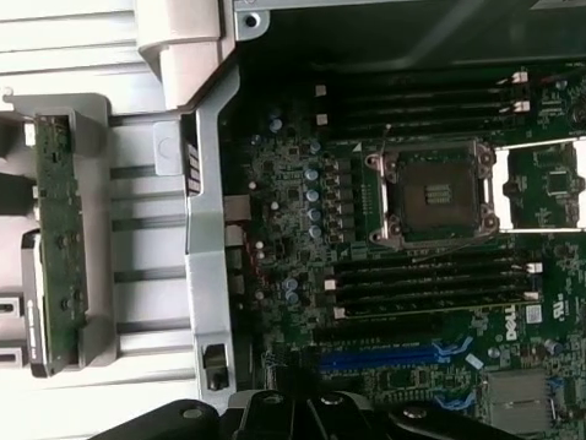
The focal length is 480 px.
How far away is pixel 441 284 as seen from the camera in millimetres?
360

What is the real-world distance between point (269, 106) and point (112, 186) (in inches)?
5.28

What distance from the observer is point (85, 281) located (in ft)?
1.125

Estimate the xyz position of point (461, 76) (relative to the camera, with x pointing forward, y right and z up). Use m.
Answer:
(0.356, 0.122, 0.104)

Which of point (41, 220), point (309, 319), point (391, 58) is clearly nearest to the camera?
point (41, 220)

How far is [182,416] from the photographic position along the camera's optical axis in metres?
0.097

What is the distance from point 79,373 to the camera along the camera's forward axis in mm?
362

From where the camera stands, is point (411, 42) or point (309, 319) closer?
point (411, 42)

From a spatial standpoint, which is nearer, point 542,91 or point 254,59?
point 254,59

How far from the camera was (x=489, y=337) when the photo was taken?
366 mm

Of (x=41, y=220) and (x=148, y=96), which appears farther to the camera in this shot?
(x=148, y=96)

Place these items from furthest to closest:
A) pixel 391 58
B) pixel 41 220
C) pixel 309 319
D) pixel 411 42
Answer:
pixel 309 319 → pixel 391 58 → pixel 411 42 → pixel 41 220

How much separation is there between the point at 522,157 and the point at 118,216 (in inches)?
12.06

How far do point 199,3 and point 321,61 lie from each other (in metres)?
0.141

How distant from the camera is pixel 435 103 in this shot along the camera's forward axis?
357mm

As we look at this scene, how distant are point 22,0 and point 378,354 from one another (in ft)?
1.245

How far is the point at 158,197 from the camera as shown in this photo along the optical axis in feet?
1.195

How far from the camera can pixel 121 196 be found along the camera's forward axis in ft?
1.189

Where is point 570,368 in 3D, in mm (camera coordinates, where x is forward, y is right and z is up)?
(372, 208, -112)

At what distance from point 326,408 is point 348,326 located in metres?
0.254

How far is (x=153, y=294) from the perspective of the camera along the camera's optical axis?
1.197 ft

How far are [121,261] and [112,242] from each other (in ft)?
0.055

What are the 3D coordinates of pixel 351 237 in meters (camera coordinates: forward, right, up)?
(0.349, 0.041, -0.012)
